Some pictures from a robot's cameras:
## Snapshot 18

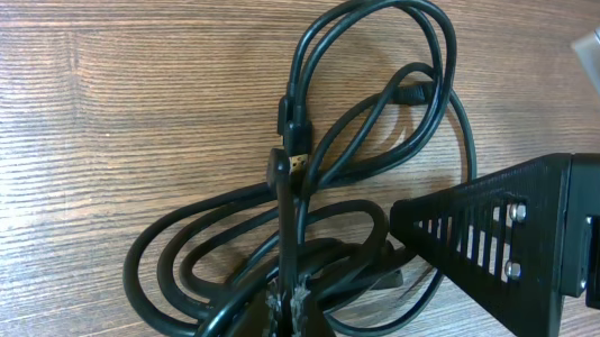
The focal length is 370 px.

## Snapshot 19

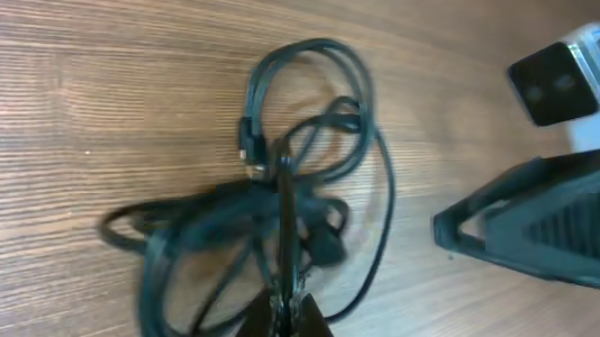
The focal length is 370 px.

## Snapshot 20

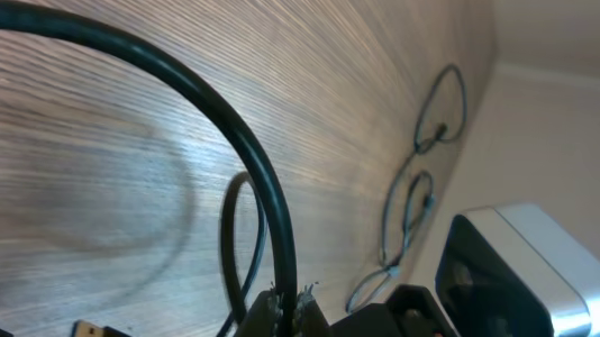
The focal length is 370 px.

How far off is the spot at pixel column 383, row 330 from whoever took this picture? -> 13.3 centimetres
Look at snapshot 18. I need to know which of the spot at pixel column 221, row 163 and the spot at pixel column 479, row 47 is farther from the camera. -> the spot at pixel column 479, row 47
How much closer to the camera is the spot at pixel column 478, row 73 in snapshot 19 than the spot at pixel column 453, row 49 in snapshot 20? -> 13.0 centimetres
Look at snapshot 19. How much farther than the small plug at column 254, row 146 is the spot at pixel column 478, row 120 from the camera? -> 18.0 centimetres
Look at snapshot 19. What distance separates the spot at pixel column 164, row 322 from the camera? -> 20.4 centimetres
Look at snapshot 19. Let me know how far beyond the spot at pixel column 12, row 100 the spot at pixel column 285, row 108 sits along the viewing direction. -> 9.4 centimetres
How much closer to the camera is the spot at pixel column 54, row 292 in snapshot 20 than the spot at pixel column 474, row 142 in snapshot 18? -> 10.1 centimetres
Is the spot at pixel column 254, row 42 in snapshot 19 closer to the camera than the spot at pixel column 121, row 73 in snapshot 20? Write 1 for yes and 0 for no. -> 0
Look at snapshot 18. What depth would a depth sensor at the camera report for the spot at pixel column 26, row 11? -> 16.9 centimetres
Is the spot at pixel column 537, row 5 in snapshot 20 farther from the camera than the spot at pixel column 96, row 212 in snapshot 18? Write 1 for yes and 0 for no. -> 1
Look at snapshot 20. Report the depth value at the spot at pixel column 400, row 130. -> 48.7 centimetres
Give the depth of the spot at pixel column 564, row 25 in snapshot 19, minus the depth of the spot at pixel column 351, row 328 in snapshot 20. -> 45.5 centimetres
